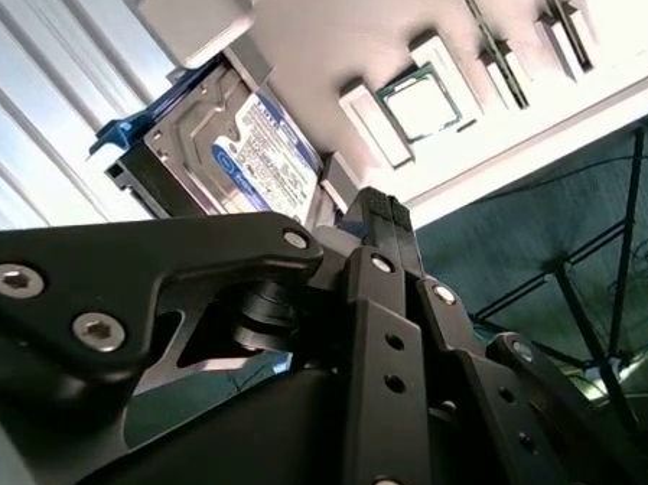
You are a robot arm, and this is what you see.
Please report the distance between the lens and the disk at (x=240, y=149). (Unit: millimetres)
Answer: 260 millimetres or so.
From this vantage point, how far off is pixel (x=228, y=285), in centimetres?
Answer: Pixel (x=228, y=285) sits about 10.1 centimetres away.
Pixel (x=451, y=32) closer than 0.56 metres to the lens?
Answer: Yes.
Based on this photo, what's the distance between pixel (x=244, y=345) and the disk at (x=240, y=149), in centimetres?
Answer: approx 16.4 centimetres
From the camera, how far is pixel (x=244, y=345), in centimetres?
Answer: Somewhere near 11.0 centimetres.
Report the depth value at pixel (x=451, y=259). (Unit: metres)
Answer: Roughly 1.337 metres.
